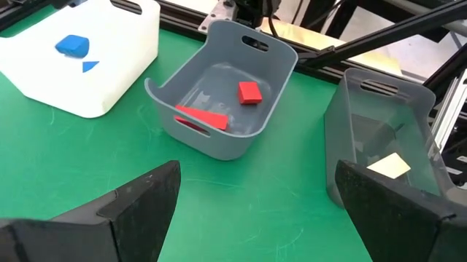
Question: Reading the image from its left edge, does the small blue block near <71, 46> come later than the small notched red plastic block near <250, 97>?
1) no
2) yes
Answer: 1) no

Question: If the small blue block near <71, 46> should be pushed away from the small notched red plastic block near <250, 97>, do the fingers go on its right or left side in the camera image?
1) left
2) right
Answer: 2) right

